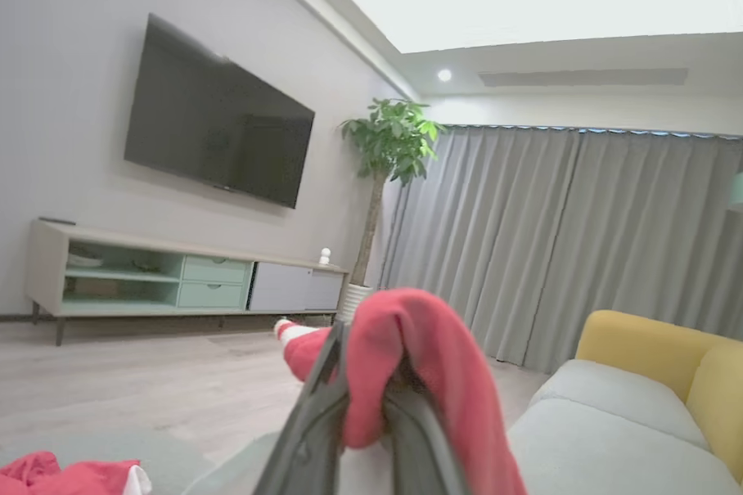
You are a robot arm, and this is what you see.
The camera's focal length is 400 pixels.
Q1. If x were measured leftward from the right edge, which of the television and the image centre would have the higher x, the centre or the object?
A1. The object.

Q2. For the television to come early in a sideways sweep across the picture, which side should the sweep start on, right or left?
A2. Left.

